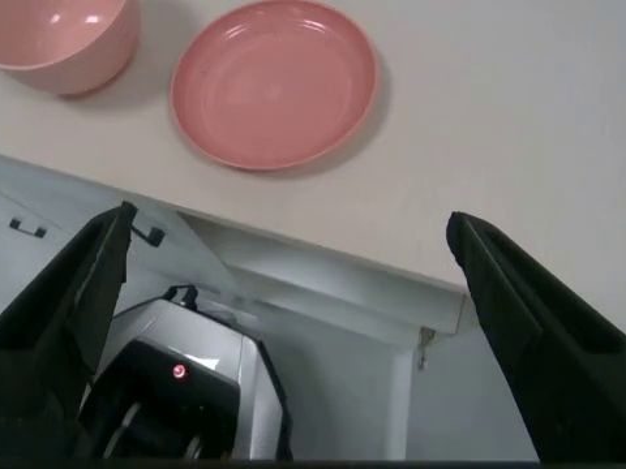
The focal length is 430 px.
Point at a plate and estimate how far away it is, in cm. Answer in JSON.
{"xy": [275, 78], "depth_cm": 38.4}
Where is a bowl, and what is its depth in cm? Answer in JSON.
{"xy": [60, 43], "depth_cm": 41.0}
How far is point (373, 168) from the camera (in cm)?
34.5
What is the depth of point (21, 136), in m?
0.402
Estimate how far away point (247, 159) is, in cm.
36.1
